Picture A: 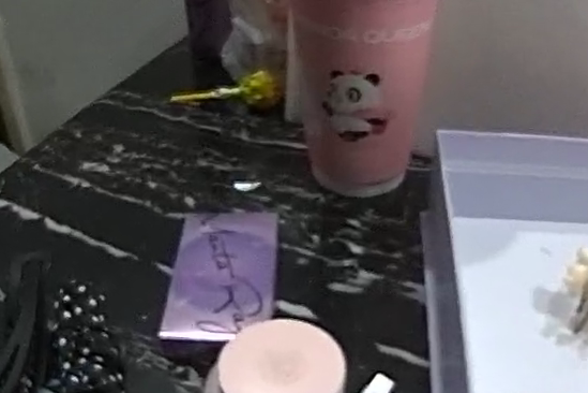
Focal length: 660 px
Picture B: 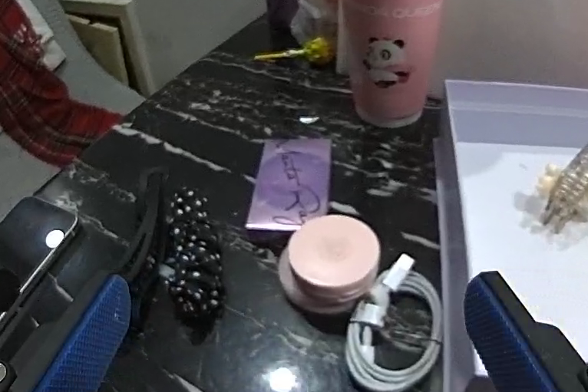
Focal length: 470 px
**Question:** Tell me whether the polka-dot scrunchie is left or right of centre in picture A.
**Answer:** left

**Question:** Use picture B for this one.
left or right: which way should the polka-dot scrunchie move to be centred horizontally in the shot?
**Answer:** right

